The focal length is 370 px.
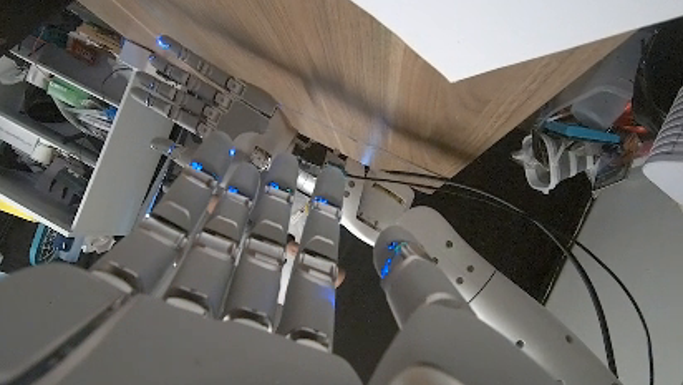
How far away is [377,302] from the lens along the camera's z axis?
73.71 inches

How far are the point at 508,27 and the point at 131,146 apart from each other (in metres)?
1.927

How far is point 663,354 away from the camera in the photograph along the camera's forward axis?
110.9cm

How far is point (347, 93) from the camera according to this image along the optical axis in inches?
17.89

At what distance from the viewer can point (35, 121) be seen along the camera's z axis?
6.375 ft

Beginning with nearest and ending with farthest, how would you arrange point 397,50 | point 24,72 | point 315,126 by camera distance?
point 397,50
point 315,126
point 24,72

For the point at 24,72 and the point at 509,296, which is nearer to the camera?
the point at 509,296

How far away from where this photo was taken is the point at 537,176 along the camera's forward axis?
1703 millimetres

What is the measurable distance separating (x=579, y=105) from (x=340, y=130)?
1065 millimetres

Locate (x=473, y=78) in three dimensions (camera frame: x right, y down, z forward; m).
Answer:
(0.098, -0.077, 0.294)

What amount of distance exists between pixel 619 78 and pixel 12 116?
101.01 inches

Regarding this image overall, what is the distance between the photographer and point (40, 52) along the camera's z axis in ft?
6.327

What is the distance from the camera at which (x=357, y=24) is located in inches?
11.54

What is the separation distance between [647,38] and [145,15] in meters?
1.292

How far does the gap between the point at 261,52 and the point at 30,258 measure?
2.017m

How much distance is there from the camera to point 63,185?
179.8 centimetres

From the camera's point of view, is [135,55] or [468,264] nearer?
[468,264]

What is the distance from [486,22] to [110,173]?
6.203ft

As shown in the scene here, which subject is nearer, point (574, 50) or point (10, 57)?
point (574, 50)

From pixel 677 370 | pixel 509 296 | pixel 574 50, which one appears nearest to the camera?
pixel 574 50

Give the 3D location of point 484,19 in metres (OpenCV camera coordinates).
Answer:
(0.081, -0.090, 0.227)

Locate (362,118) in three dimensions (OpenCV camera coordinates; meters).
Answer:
(0.027, -0.092, 0.523)

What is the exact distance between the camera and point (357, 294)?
1886 mm
